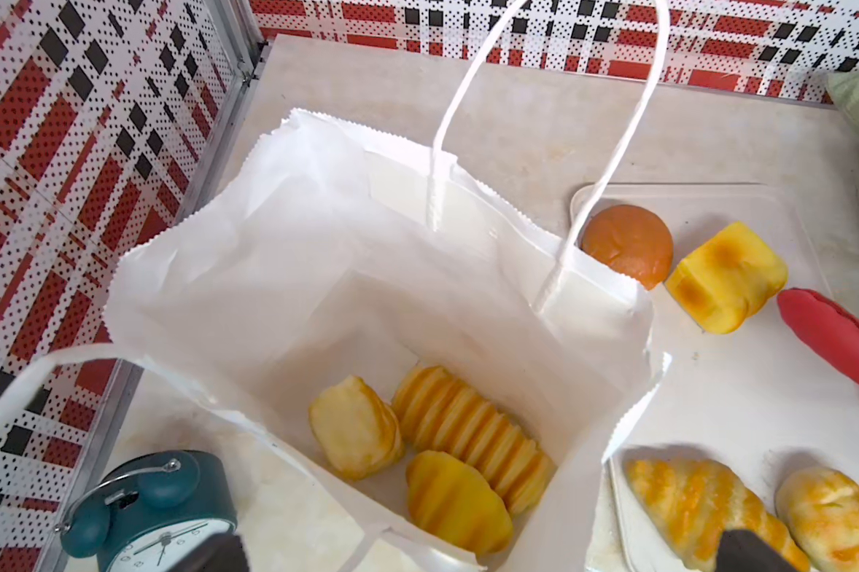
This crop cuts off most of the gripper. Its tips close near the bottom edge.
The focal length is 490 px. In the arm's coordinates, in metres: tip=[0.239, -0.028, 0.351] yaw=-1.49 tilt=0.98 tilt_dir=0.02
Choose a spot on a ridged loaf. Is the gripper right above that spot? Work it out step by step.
Ridged loaf: pixel (475, 426)
Spot straight below the gripper: (455, 561)
Offset right in the picture ≈ 0.026 m
Offset up in the picture ≈ 0.094 m
Picture right, in the arm's axes = (cos(yaw), sin(yaw)) = (cos(-1.49), sin(-1.49)) = (0.081, -0.997)
Picture up, in the arm's axes = (-sin(yaw), cos(yaw)) = (0.997, 0.081)
Move = offset right × picture right + offset up × picture up = 0.026 × (0.081, -0.997) + 0.094 × (0.997, 0.081) = (0.096, -0.018) m
Goal = tip + move = (0.239, -0.028) + (0.096, -0.018) = (0.335, -0.046) m
Length of the move = √(0.096² + (-0.018)²) = 0.098 m
Lined up (within 0.02 m)? 0.098 ≥ 0.02, so no
